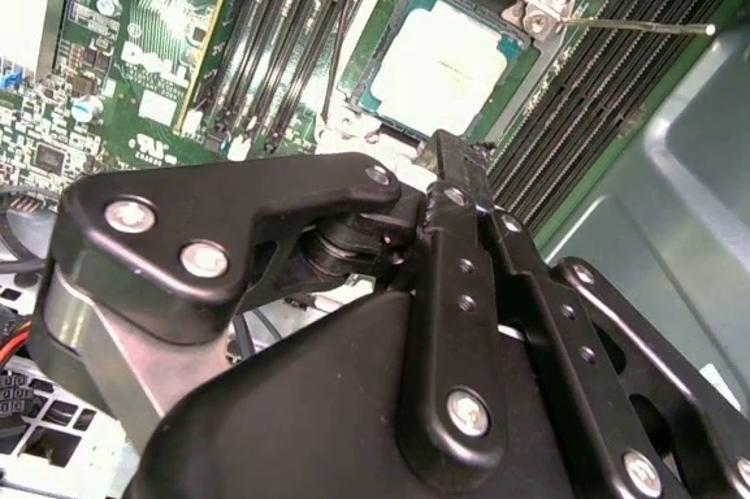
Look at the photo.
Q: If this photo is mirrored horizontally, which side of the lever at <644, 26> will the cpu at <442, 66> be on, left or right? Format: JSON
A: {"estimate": "right"}
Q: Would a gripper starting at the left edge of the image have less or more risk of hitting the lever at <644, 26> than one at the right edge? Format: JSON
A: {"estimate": "less"}
